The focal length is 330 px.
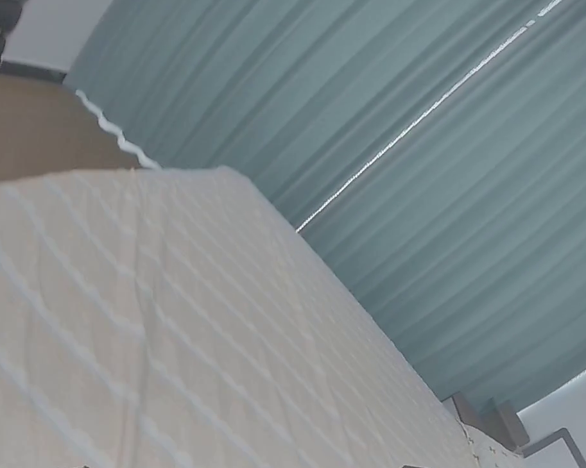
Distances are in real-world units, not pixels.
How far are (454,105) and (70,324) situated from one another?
1673 mm

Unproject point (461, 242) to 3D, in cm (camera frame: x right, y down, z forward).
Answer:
(82.1, 1.3, 157.8)

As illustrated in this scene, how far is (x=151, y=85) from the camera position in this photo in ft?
5.587

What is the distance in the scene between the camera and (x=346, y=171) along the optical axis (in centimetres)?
161.6

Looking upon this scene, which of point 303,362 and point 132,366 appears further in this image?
point 303,362

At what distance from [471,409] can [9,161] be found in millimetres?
2598

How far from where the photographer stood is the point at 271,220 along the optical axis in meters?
1.204

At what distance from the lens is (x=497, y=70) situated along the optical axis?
1.399m

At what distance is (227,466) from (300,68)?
1638 millimetres

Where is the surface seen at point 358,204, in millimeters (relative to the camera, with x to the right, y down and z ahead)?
(314, -143, 1632)

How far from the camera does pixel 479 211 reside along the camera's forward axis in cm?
153.6

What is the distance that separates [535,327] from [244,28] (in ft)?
6.961

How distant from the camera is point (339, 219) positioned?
1659 mm

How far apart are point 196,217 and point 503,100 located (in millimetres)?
1489

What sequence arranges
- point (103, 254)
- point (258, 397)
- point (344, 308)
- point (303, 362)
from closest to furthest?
point (103, 254)
point (258, 397)
point (303, 362)
point (344, 308)

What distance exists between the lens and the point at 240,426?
38.4 centimetres

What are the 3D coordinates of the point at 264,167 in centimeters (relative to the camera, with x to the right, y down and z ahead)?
(-13.8, -33.6, 168.4)

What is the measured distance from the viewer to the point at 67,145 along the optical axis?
134.5 centimetres

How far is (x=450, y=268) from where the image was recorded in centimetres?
161.2

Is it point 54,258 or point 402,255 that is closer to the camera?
point 54,258

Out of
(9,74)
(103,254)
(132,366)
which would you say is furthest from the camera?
(9,74)

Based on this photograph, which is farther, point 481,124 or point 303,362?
point 481,124

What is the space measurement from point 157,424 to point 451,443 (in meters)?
1.260
